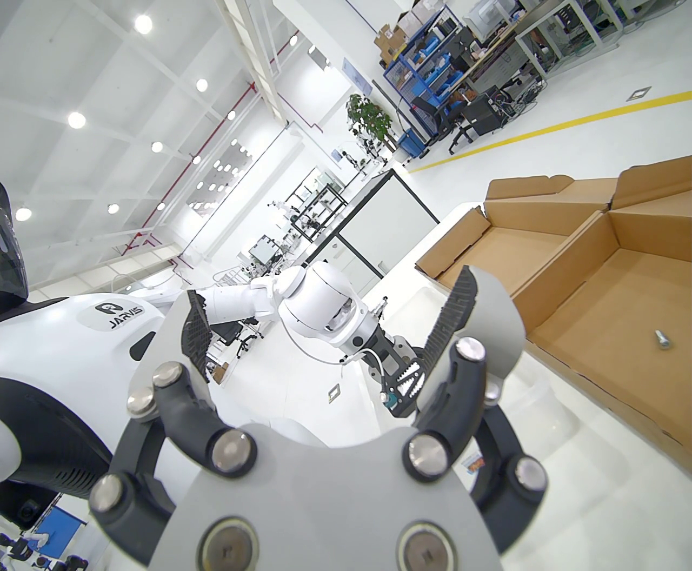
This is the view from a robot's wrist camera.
What is the distance between the camera and pixel (124, 131)?
Answer:
3.67 m
What is the distance between the camera and pixel (556, 111)?
Answer:
2.21 m
What is the distance between the camera and pixel (245, 173)?
Answer:
5.71 m
What is the distance between the camera and pixel (147, 136)?
Answer:
4.11 m
What is the distance between the camera and pixel (383, 53)?
Answer:
3.48 m
What is the distance between the camera and pixel (237, 345)?
Answer:
4.65 m
How far is pixel (51, 327) from me, looking through this camera?
Answer:
0.32 m
